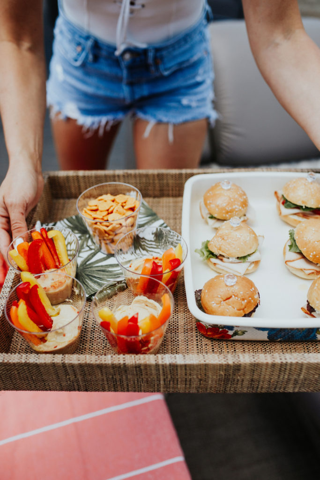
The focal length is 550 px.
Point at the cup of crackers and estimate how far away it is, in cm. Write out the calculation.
Position in the image: (109, 213)
Edges: (99, 246), (119, 182)
Size in pixels = √((119 - 99)² + (246 - 182)²) = 67 px
Actual size ≈ 8.5 cm
Depth = focal length · actual size / size in pixels = 550 · 8.5 / 67 = 69.8 cm
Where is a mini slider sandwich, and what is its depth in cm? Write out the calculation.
Position in the image: (233, 248)
Edges: (200, 256), (262, 241)
Size in pixels = √((262 - 200)² + (256 - 241)²) = 64 px
Actual size ≈ 7.5 cm
Depth = focal length · actual size / size in pixels = 550 · 7.5 / 64 = 64.5 cm
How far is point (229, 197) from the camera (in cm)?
70.6
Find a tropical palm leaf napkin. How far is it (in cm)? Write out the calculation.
Position in the image: (93, 254)
Edges: (76, 275), (151, 208)
Size in pixels = √((151 - 76)² + (275 - 208)²) = 101 px
Actual size ≈ 12.4 cm
Depth = focal length · actual size / size in pixels = 550 · 12.4 / 101 = 67.5 cm
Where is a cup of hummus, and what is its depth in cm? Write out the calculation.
Position in the image: (132, 317)
Edges: (91, 306), (167, 324)
Size in pixels = √((167 - 91)² + (324 - 306)²) = 78 px
Actual size ≈ 8.0 cm
Depth = focal length · actual size / size in pixels = 550 · 8.0 / 78 = 56.4 cm
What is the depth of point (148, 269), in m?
0.605
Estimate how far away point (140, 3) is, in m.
0.743
